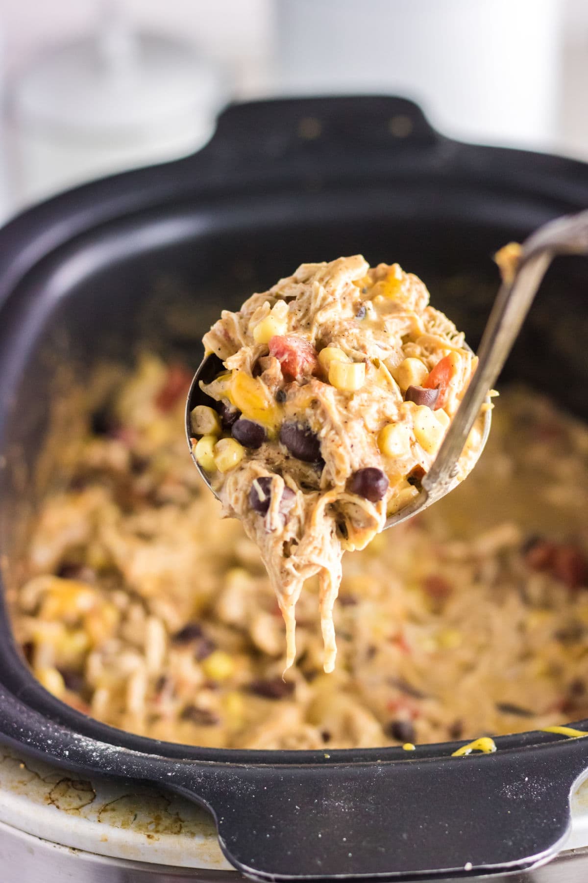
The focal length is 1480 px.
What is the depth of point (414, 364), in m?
0.477
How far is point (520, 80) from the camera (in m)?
0.846
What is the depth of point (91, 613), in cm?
59.5
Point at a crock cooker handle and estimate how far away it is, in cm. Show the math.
Location: (317, 132)
Edge pixels: (188, 159), (444, 138)
Apparent size = sqrt((444 - 188)^2 + (159 - 138)^2) = 257 px
Physical size ≈ 11.5 cm
Depth = focal length * physical size / apparent size = 1480 * 11.5 / 257 = 66.2 cm
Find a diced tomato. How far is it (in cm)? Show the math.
Location: (441, 379)
Edge pixels: (434, 410), (445, 356)
Apparent size = sqrt((445 - 434)^2 + (410 - 356)^2) = 55 px
Physical size ≈ 1.8 cm
Depth = focal length * physical size / apparent size = 1480 * 1.8 / 55 = 48.4 cm
